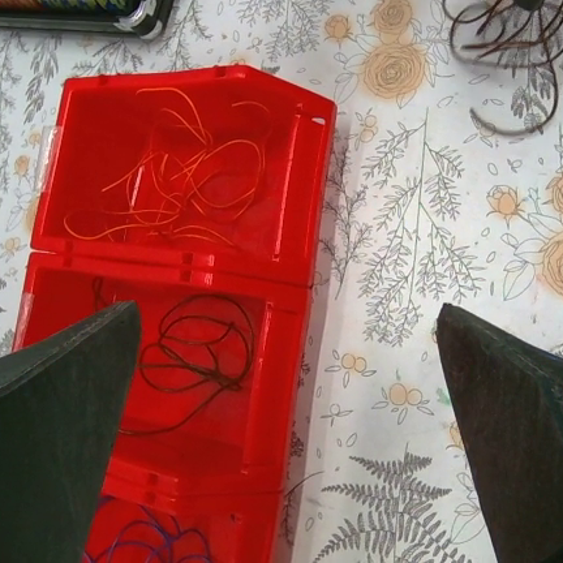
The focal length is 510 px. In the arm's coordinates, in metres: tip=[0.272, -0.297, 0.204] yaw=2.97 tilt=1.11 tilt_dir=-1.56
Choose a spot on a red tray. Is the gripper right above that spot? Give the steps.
Red tray: pixel (308, 218)
Where the gripper would land: (396, 340)
Error right in the picture ≈ -0.044 m
Error up in the picture ≈ 0.073 m
Picture right, in the arm's axes = (cos(yaw), sin(yaw)) = (cos(2.97), sin(2.97)) = (-0.985, 0.171)
Picture up, in the arm's axes = (-sin(yaw), cos(yaw)) = (-0.171, -0.985)
Move = error right × picture right + error up × picture up = -0.044 × (-0.985, 0.171) + 0.073 × (-0.171, -0.985) = (0.031, -0.079) m
New position = tip + move = (0.272, -0.297) + (0.031, -0.079) = (0.303, -0.376) m
Distance to move = √(0.031² + (-0.079)²) = 0.085 m
Lined up (within 0.02 m)? 0.085 ≥ 0.02, so no
